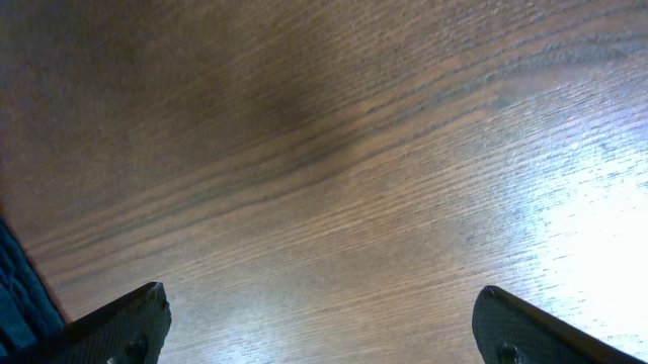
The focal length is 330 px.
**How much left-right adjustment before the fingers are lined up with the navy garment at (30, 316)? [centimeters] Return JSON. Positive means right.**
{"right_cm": -21.9}

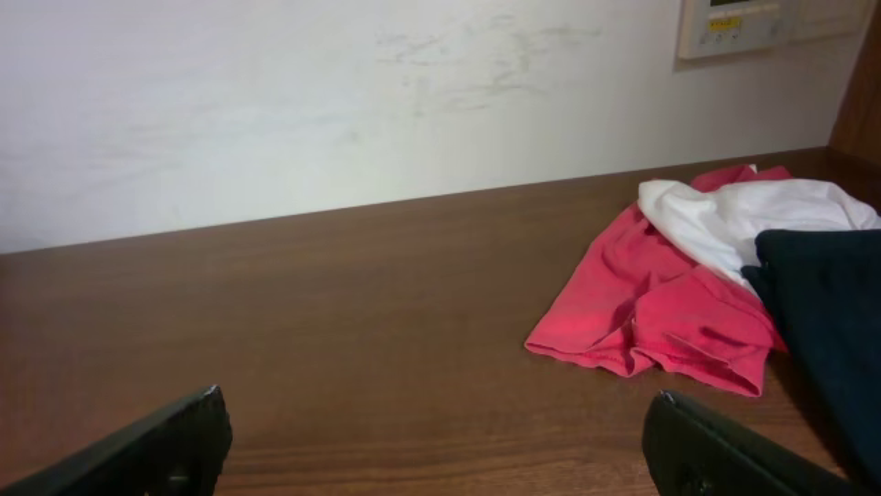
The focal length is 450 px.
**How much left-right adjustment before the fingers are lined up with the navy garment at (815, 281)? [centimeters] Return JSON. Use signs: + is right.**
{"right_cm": 28.9}

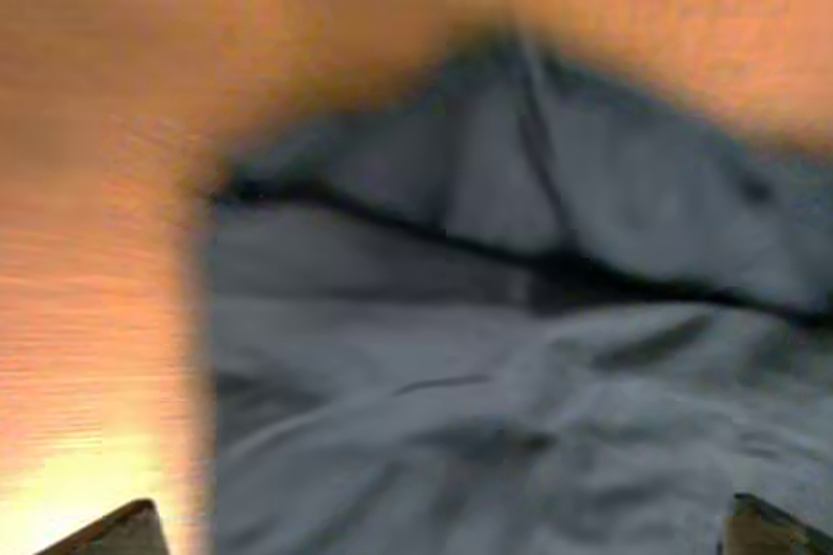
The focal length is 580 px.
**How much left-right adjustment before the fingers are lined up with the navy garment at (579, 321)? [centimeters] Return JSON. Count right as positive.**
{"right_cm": 3.9}

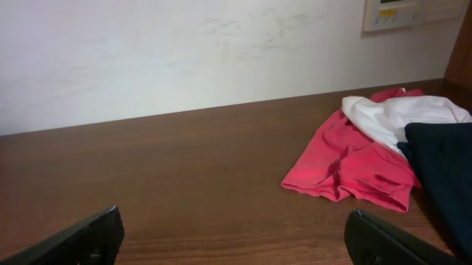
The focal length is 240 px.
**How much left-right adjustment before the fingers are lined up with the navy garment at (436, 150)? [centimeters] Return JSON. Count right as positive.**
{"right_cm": 28.7}

